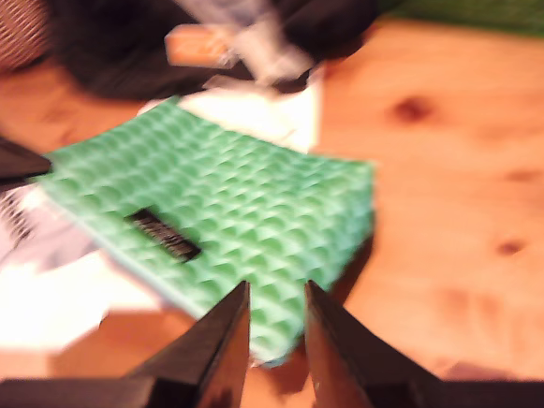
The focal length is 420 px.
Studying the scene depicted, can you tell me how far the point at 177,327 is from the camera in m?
0.313

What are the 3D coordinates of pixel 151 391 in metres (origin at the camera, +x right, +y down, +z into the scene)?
(-0.016, 0.024, 0.055)

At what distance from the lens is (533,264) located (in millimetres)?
269

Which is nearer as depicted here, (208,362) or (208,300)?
(208,362)

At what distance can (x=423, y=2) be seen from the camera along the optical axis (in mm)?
416

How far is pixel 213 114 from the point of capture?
45.0 cm

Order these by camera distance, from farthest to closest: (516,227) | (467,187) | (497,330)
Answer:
1. (467,187)
2. (516,227)
3. (497,330)

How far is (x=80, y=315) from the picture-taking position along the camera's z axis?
1.129ft

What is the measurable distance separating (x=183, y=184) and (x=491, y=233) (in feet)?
0.711

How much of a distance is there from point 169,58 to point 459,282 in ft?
1.385

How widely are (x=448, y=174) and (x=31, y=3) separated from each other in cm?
59.2

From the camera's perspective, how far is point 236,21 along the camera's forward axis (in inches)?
19.64

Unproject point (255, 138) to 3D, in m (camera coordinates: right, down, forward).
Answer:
(-0.014, -0.053, 0.344)

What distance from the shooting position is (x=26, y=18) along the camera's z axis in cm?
59.2

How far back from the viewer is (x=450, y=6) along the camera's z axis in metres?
0.403

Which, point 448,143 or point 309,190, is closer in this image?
point 309,190

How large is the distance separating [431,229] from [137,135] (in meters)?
0.233

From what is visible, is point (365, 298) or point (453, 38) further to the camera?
point (453, 38)

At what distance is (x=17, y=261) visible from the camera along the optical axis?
1.315ft

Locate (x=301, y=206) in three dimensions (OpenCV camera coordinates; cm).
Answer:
(1.8, 0.1, 26.7)

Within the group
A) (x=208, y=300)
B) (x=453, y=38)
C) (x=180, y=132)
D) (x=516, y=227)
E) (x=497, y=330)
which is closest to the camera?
(x=208, y=300)

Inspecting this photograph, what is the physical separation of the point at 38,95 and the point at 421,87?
499mm

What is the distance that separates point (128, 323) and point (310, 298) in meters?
0.253
